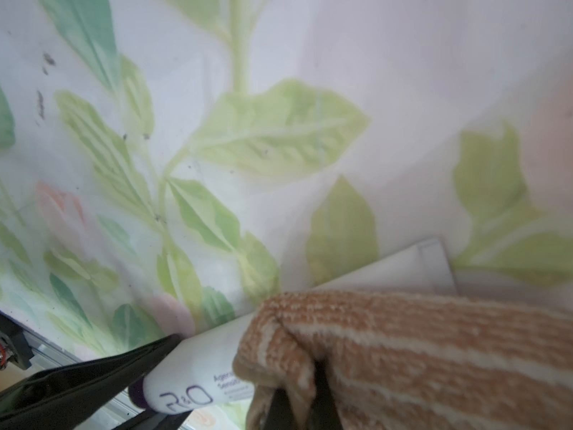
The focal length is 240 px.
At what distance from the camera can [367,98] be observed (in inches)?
2.56

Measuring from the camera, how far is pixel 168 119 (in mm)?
93

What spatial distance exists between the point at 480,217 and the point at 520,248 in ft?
0.05

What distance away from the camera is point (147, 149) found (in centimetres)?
10.3

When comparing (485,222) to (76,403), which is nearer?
(485,222)

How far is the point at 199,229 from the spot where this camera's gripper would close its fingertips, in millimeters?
68

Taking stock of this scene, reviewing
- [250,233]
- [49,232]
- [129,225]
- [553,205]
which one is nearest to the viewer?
[553,205]

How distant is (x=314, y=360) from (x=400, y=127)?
0.238 ft

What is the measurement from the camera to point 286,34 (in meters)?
0.07

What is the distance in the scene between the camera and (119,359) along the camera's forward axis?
0.446ft

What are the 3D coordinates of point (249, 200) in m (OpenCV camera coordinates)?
(-0.014, -0.005, 0.094)

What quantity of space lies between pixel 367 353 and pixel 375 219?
3.9cm

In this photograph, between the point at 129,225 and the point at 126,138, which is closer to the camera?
the point at 126,138

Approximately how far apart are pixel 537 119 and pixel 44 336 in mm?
386

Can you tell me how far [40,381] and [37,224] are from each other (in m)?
0.09

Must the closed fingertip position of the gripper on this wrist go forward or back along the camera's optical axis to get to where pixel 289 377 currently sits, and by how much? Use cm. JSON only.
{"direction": "back", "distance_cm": 2.0}

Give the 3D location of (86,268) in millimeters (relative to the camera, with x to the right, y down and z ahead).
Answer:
(-129, 33, 165)

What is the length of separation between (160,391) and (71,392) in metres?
0.04

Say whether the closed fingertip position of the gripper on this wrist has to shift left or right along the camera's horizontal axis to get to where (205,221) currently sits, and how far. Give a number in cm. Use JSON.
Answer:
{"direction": "left", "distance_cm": 4.2}

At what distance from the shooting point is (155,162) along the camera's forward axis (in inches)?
4.08

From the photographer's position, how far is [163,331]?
0.16 meters

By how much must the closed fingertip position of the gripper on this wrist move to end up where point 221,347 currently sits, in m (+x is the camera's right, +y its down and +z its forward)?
(-0.037, 0.004, 0.018)

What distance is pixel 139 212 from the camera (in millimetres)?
121

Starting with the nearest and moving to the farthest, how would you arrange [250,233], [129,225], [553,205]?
[553,205], [250,233], [129,225]

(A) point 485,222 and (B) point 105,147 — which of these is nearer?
(A) point 485,222

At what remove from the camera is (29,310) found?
0.771 feet

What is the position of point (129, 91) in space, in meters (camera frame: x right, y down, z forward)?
(-0.058, -0.043, 0.094)
